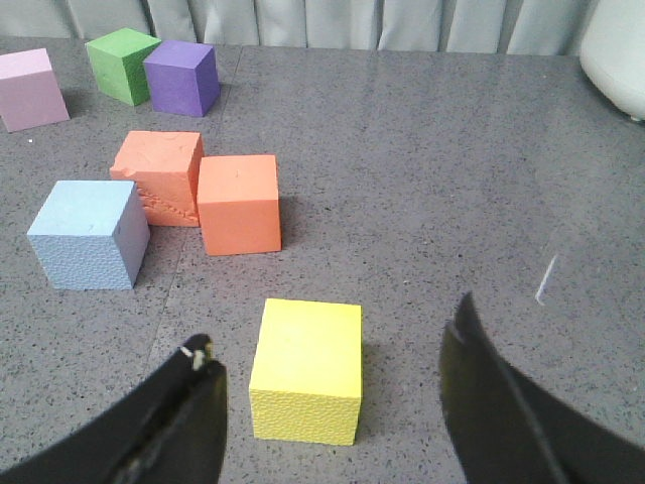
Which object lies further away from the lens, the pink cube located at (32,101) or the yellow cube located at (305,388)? the pink cube
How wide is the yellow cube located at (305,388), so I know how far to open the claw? about 59 millimeters
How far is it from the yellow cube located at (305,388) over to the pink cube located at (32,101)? about 455 millimeters
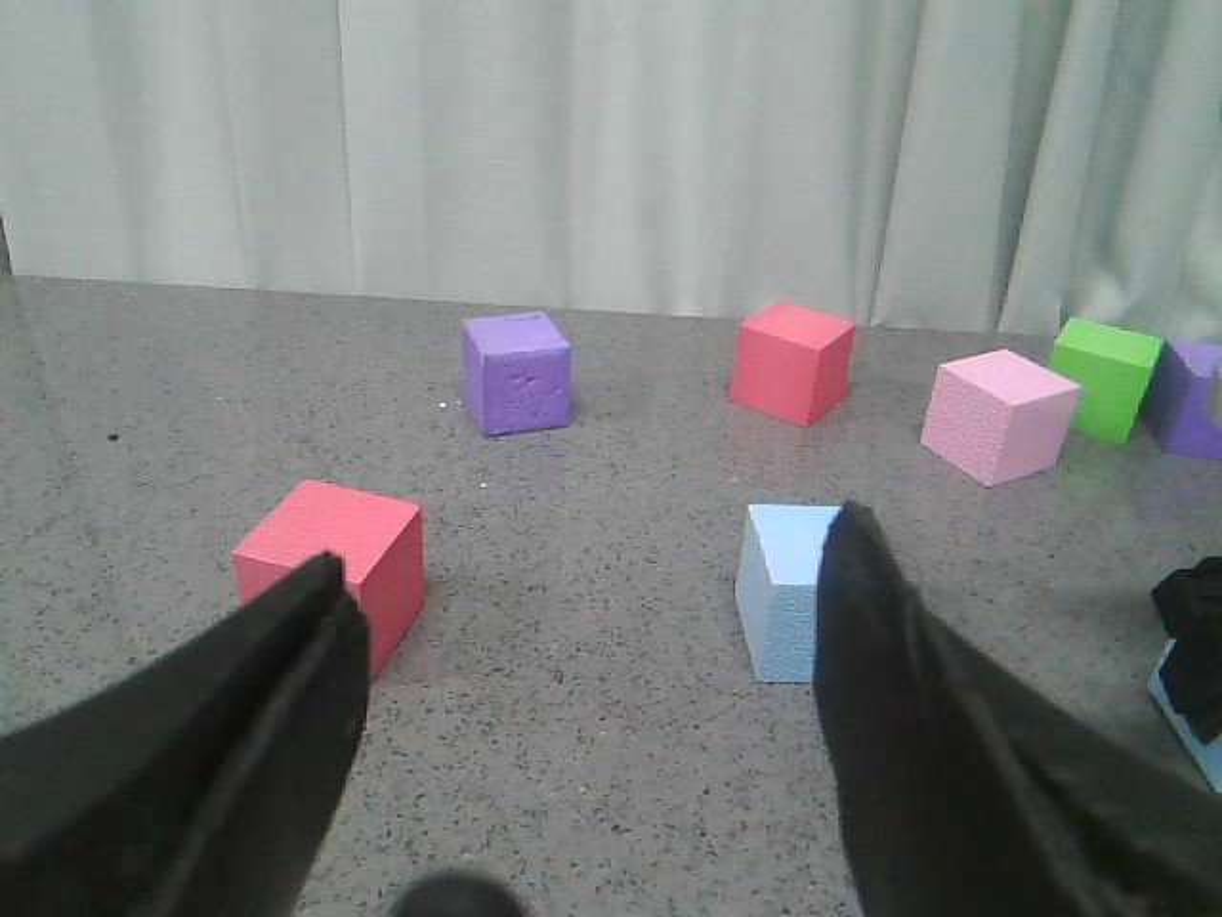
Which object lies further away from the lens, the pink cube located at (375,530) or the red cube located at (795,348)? the red cube
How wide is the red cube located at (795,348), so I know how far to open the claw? about 82 millimeters
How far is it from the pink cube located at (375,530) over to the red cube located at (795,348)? about 323 millimeters
